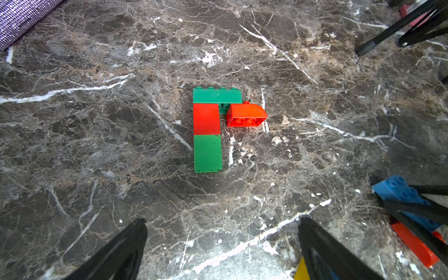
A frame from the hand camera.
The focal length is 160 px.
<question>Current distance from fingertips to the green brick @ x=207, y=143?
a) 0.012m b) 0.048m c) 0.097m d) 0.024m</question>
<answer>c) 0.097m</answer>
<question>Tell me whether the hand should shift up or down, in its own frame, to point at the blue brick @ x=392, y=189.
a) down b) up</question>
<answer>a) down</answer>
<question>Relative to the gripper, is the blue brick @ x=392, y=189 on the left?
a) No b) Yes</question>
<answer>a) No</answer>
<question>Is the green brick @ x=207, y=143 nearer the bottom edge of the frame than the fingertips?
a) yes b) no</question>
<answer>b) no</answer>
